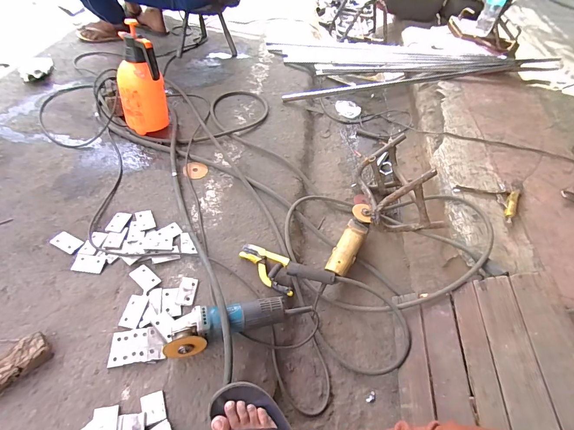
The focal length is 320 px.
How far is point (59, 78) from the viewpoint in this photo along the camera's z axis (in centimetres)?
126.0

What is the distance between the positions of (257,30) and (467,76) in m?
1.061

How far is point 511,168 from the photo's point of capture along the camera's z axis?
107.3 cm

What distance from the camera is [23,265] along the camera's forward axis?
2.513ft

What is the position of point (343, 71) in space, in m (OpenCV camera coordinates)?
(0.283, -0.714, 1.609)

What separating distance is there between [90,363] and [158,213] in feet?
1.299

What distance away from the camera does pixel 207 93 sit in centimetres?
131.5

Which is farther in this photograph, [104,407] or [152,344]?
[152,344]

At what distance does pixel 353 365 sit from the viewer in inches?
30.31

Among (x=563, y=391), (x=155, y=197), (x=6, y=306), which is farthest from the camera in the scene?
(x=155, y=197)

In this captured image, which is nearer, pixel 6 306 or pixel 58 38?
pixel 6 306

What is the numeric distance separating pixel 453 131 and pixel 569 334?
2.604ft

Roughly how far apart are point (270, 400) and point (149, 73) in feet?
3.072

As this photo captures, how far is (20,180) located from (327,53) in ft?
4.672

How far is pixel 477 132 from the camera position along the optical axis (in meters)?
1.186

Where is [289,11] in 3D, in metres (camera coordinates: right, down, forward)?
(0.016, -1.329, 2.103)

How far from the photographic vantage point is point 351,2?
2276 millimetres

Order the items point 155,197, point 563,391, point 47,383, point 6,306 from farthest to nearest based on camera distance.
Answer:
point 155,197 → point 6,306 → point 47,383 → point 563,391

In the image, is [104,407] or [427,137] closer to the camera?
[104,407]

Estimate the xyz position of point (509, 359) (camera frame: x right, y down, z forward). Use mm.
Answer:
(435, 283, 632)

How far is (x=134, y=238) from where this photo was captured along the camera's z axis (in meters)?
0.827

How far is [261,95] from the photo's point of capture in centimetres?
134.6

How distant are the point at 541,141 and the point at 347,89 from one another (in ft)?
2.656
